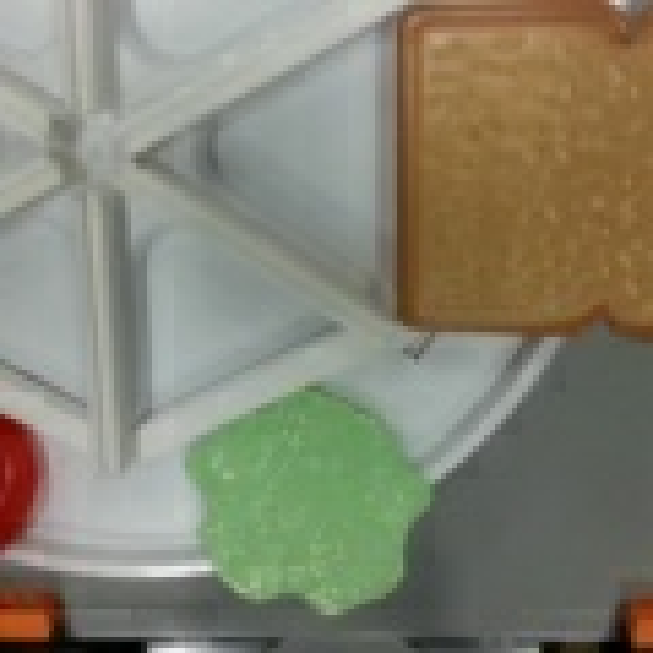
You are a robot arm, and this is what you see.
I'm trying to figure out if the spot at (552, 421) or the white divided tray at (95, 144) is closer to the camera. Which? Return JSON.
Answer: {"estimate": "white divided tray at (95, 144)"}
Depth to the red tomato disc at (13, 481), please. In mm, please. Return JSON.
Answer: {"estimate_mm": 250}
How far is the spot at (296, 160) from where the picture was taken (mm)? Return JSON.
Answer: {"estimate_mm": 223}
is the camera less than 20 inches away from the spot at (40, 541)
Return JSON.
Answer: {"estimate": true}
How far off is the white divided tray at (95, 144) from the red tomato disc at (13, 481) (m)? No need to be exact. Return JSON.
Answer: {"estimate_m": 0.11}
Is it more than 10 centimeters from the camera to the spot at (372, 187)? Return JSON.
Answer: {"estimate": true}
